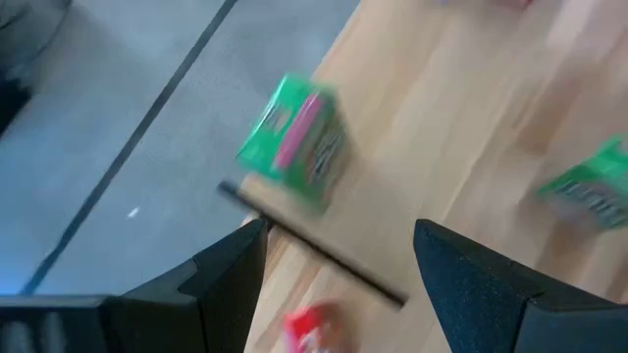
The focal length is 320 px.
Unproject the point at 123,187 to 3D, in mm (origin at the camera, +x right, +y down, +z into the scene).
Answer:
(-1021, 46, 1670)

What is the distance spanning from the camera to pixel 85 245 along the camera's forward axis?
1634 mm

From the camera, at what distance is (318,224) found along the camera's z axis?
31.0 cm

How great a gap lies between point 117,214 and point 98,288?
37.0 cm

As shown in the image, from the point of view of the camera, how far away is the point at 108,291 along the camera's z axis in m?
1.528

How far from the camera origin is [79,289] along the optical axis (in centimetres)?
157.3

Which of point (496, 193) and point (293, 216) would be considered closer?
point (293, 216)

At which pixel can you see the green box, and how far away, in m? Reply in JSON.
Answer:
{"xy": [292, 146], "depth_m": 0.204}

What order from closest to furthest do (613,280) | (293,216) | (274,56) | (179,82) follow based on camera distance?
(293,216), (613,280), (274,56), (179,82)

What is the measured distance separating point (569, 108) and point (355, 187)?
33.7cm

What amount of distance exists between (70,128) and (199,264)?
2.345 meters

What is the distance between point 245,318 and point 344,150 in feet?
0.708

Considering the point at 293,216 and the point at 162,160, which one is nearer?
the point at 293,216

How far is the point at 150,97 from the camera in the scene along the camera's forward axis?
1789 millimetres

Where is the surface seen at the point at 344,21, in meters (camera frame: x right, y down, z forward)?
(0.146, -0.799, 1.598)

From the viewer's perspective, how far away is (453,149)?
299mm

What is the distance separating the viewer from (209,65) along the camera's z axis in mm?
1741

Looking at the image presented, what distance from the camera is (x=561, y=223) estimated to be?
15.21 inches
